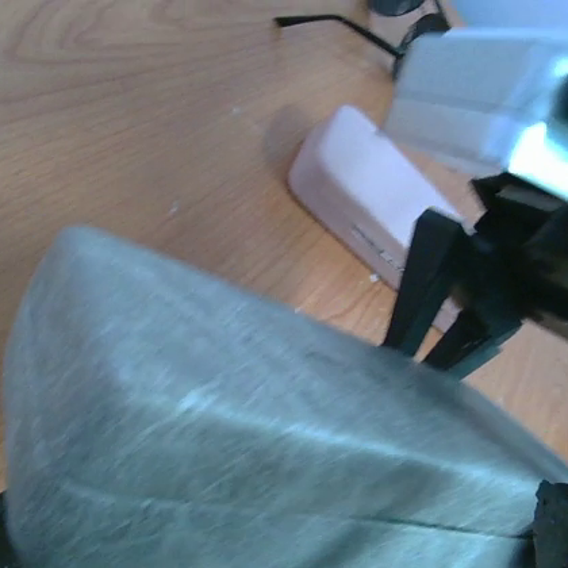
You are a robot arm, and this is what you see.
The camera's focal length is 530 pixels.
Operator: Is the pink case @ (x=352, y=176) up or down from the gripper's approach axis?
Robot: up
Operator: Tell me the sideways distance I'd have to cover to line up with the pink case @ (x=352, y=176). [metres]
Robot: 0.035 to the right
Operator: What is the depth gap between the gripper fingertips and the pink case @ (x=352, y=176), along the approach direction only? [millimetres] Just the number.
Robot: 222
